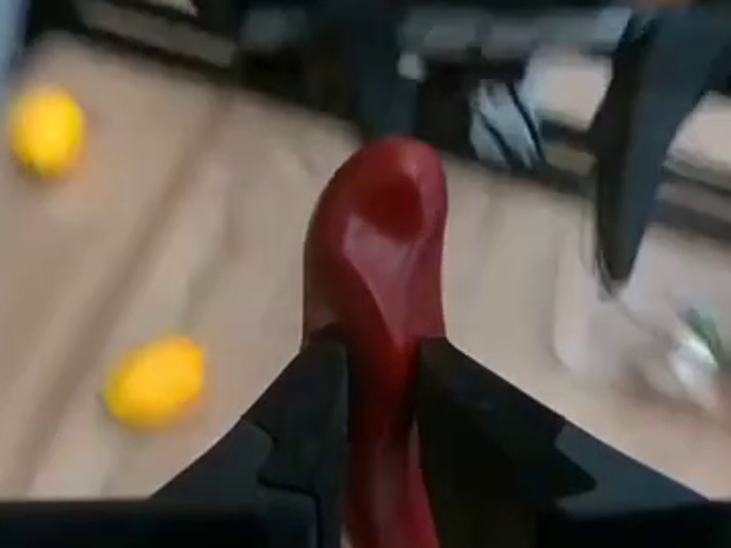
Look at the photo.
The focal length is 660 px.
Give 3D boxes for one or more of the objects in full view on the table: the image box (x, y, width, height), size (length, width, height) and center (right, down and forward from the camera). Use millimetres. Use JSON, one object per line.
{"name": "yellow lemon", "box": [102, 337, 103, 93], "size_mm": [63, 44, 49], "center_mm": [-128, 73, 412]}
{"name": "yellow lemon", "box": [10, 87, 75, 90], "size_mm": [58, 53, 44], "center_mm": [-245, -105, 493]}

